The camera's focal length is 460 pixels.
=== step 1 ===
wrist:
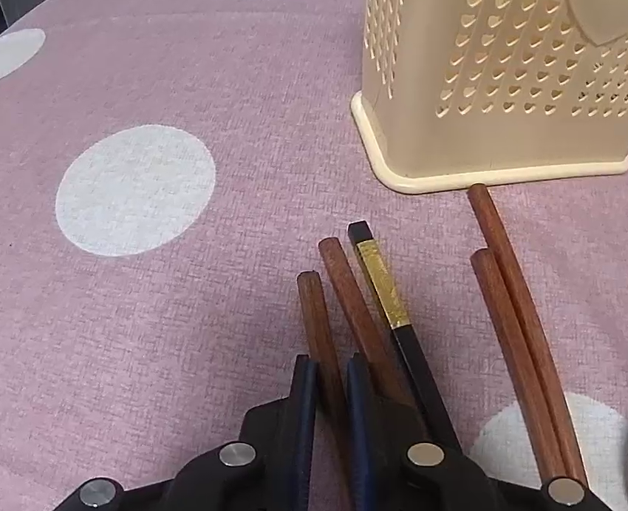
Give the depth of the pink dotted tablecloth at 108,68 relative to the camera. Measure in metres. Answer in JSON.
{"result_m": 0.217}
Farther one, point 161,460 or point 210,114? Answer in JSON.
{"result": "point 210,114"}
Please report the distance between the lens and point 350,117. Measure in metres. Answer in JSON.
{"result_m": 0.191}
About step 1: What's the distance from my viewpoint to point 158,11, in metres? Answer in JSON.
{"result_m": 0.253}
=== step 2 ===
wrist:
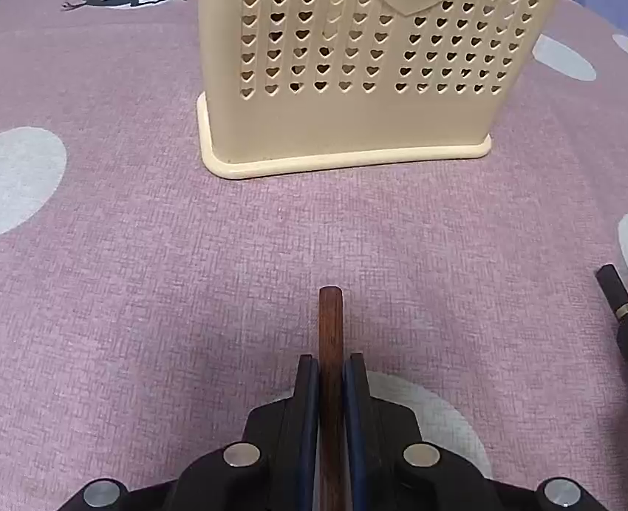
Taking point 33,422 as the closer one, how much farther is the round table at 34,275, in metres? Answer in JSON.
{"result_m": 0.029}
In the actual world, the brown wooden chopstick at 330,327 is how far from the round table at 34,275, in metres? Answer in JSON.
{"result_m": 0.105}
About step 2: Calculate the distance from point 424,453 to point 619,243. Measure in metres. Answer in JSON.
{"result_m": 0.164}
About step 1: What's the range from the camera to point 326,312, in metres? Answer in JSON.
{"result_m": 0.141}
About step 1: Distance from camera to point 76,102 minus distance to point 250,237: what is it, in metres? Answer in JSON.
{"result_m": 0.046}
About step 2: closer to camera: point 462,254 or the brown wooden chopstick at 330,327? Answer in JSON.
{"result": "brown wooden chopstick at 330,327"}
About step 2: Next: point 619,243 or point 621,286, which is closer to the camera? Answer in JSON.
{"result": "point 621,286"}
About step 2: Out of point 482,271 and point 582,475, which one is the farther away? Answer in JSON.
{"result": "point 482,271"}
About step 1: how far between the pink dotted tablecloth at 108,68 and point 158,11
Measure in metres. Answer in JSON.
{"result_m": 0.066}
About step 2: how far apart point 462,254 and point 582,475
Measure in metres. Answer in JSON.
{"result_m": 0.091}
